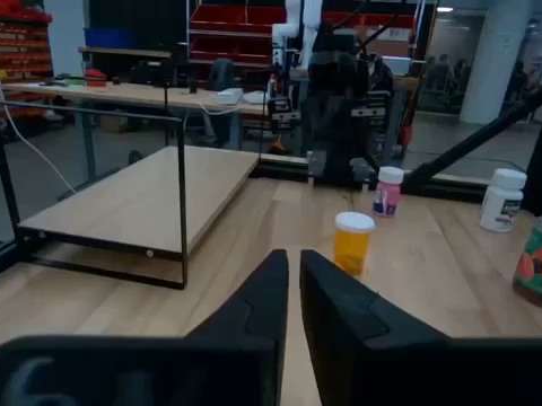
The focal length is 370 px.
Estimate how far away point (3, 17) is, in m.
3.506
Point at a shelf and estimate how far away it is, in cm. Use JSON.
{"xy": [156, 192], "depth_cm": 51.7}
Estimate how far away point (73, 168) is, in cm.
321.7
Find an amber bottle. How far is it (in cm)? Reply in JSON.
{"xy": [353, 241], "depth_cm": 41.5}
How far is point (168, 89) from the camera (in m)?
2.817
